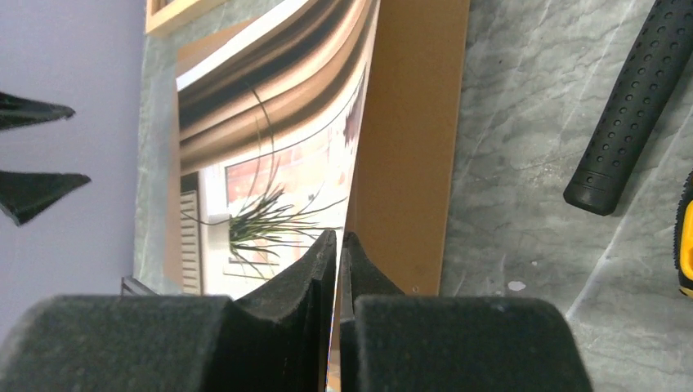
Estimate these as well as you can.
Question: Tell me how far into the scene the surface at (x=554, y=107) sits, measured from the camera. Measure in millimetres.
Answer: 173 mm

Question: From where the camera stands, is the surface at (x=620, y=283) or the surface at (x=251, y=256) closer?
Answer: the surface at (x=620, y=283)

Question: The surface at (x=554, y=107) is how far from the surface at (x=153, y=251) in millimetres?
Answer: 543 mm

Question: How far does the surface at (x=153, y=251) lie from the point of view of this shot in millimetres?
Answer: 523 mm

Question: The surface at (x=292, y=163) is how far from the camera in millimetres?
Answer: 300 mm

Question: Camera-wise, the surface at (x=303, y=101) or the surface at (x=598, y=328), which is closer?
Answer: the surface at (x=598, y=328)

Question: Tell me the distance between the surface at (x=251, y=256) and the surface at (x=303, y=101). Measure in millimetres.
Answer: 154 mm

